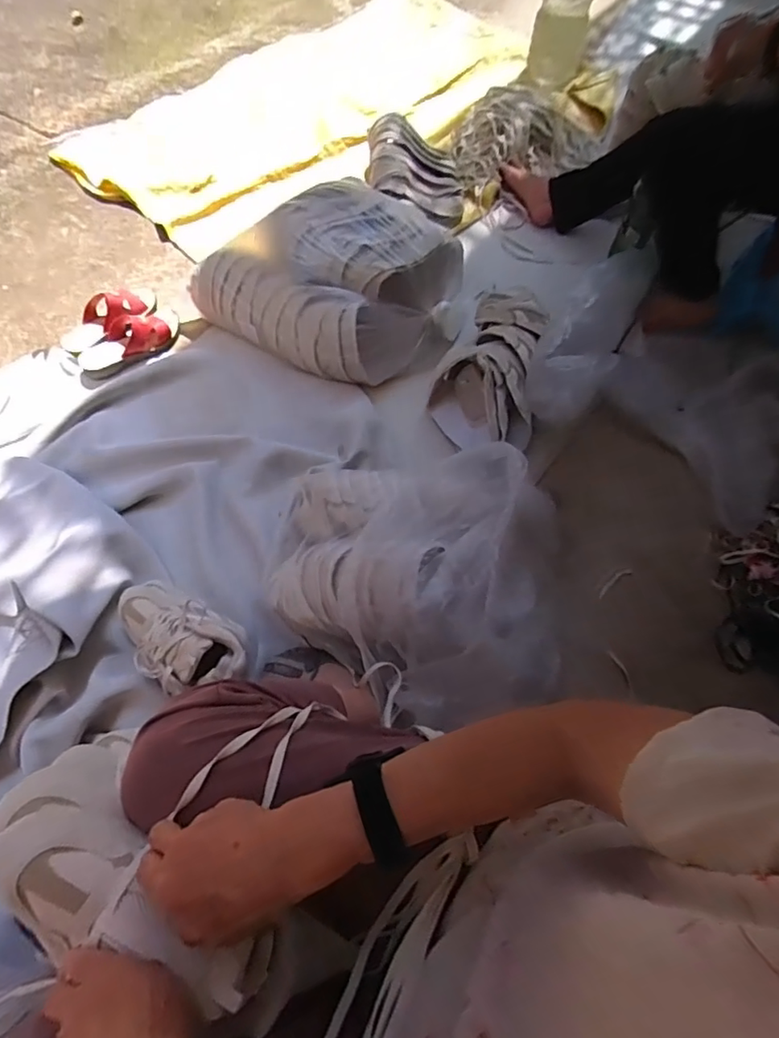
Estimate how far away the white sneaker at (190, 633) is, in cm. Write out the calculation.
Opposite edges: (127, 636), (245, 636)
Actual size across the view: about 18.1 cm
Apparent size = 245 - 127 = 118 px
Focal length: about 540 px
Distance from the camera = focal length * actual size / apparent size = 540 * 18.1 / 118 = 82.8 cm
